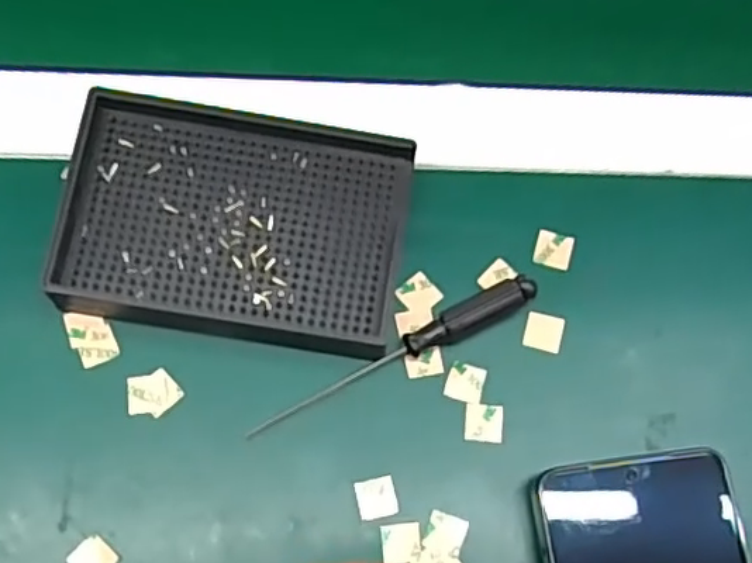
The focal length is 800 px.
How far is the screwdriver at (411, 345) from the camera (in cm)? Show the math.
Edges: (247, 434), (538, 288)
Actual span across the view: about 13.3 cm
Apparent span = sqrt((538 - 247)^2 + (434 - 288)^2) = 326 px
Depth = focal length * actual span / apparent span = 800 * 13.3 / 326 = 32.6 cm
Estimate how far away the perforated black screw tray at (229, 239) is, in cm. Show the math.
Edges: (63, 192), (400, 246)
Actual span across the view: about 14.2 cm
Apparent span = sqrt((400 - 63)^2 + (246 - 192)^2) = 341 px
Depth = focal length * actual span / apparent span = 800 * 14.2 / 341 = 33.3 cm
